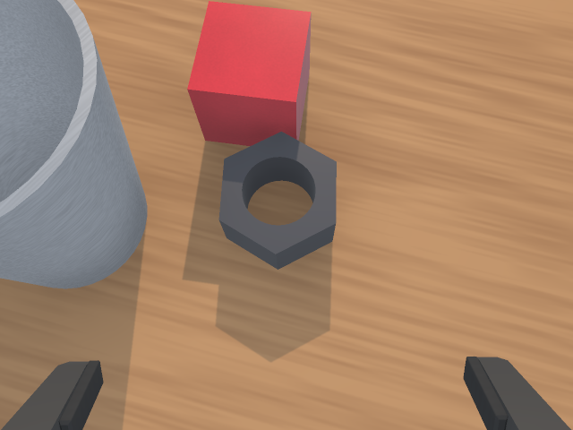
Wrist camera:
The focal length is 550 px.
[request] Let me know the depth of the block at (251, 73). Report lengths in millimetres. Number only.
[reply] 182
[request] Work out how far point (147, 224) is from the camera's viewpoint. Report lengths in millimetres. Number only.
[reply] 203
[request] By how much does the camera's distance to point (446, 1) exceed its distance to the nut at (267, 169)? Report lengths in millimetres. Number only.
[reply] 38
